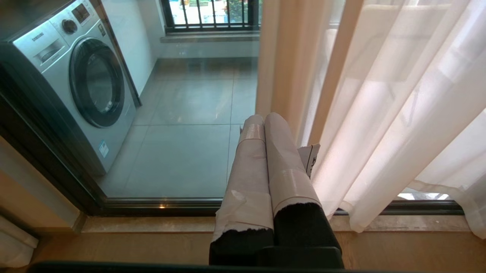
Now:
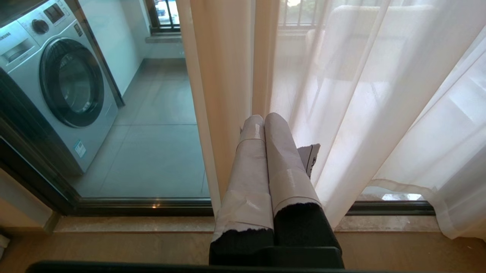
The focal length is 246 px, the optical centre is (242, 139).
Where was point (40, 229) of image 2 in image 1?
[69, 229]
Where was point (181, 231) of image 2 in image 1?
[209, 232]
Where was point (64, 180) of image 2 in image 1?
[92, 180]
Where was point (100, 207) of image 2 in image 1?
[126, 207]
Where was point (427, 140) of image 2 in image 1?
[464, 138]
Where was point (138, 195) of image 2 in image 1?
[164, 195]
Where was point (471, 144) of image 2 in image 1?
out of view
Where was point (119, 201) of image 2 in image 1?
[145, 202]
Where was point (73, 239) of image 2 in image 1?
[101, 239]
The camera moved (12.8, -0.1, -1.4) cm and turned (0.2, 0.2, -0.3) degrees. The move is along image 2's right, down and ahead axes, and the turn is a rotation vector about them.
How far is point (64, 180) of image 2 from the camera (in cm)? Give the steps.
Match in image 1: (92, 180)
Lens distortion: small
Without the rotation = (92, 180) rotated by (-0.2, -0.2, 0.3) degrees = (91, 180)
Shift in x = 91 - 64 = 27 px
Pixels from centre = 91 - 242 = -151 px
Depth = (focal length · move right - pixels from centre · move ahead) / shift = (246 · 12.8 - (-151) · (-1.4)) / 27 = (3148.8 - 211.4) / 27 = 2937.4 / 27 = 108.8 cm
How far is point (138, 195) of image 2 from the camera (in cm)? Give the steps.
Match in image 1: (164, 195)
Lens distortion: small
Without the rotation = (164, 195) rotated by (-0.2, -0.2, 0.3) degrees = (163, 196)
Shift in x = 163 - 138 = 25 px
Pixels from centre = 163 - 242 = -79 px
Depth = (focal length · move right - pixels from centre · move ahead) / shift = (246 · 12.8 - (-79) · (-1.4)) / 25 = (3148.8 - 110.6) / 25 = 3038.2 / 25 = 121.5 cm
